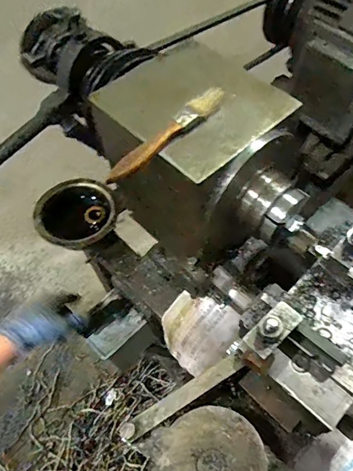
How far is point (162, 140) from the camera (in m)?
0.370
